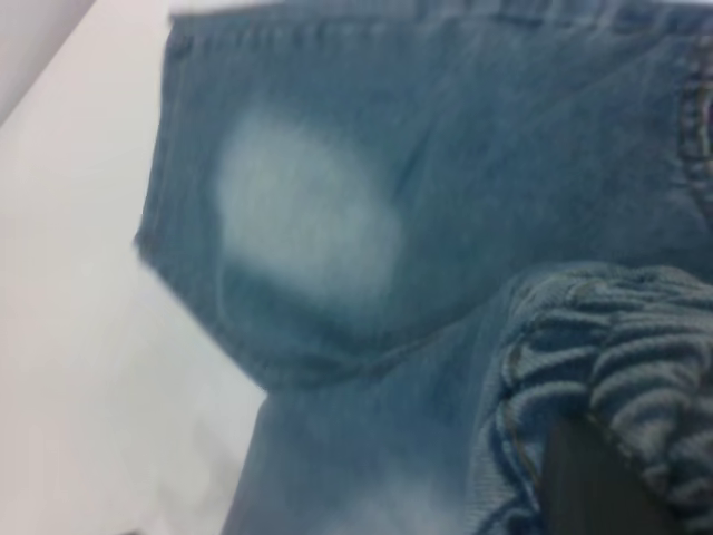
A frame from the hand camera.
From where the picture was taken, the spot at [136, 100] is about 22 in away.
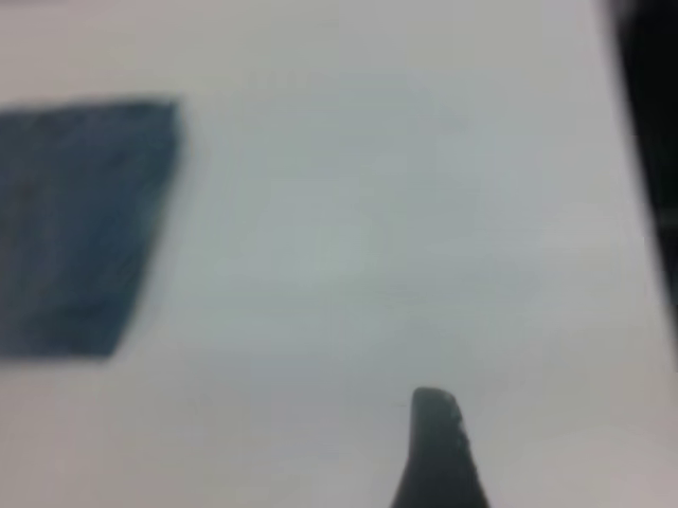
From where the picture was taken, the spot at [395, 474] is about 13 in away.
